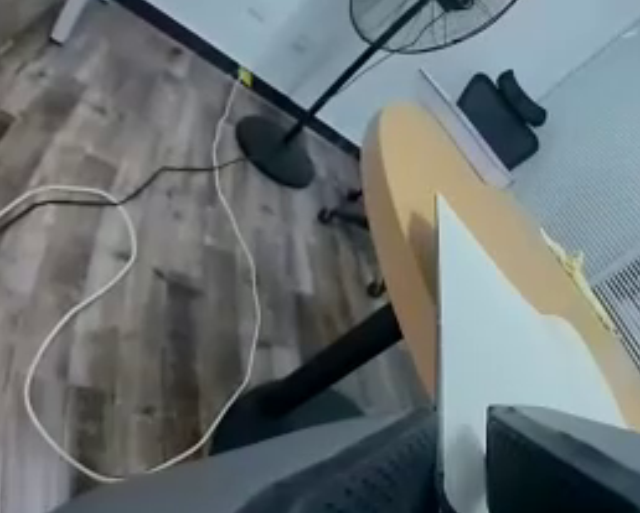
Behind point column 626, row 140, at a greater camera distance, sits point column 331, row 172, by 0.6 meters.
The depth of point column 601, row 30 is 1.5 meters.
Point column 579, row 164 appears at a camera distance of 1.5 meters.
